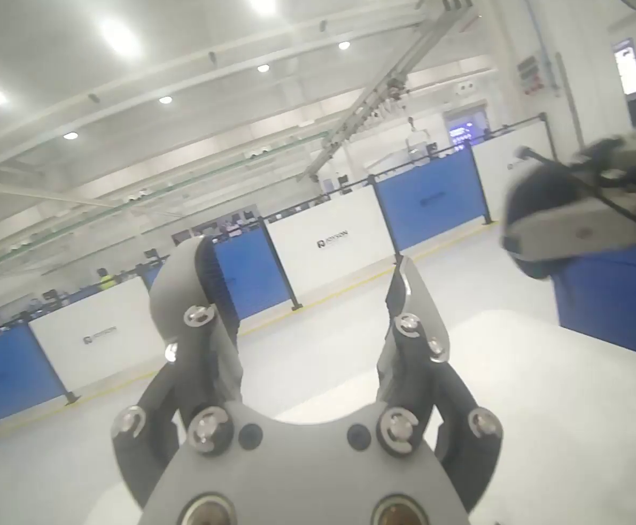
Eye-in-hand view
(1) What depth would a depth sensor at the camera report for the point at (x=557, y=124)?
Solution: It's about 10.7 feet away.
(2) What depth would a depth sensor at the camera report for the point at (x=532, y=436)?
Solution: It's about 1.1 feet away.
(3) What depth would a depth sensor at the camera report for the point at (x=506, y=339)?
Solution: It's about 1.7 feet away.
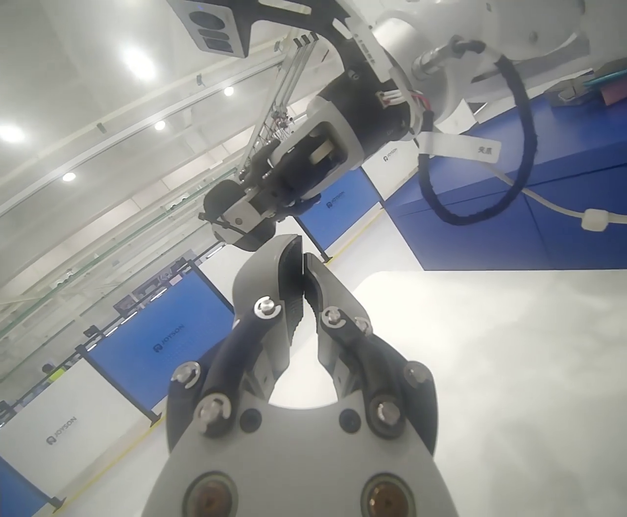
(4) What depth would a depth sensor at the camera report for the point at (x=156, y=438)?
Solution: It's about 7.4 feet away.
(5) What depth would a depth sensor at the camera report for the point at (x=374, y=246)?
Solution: It's about 9.1 feet away.
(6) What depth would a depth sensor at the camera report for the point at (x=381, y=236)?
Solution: It's about 9.6 feet away.
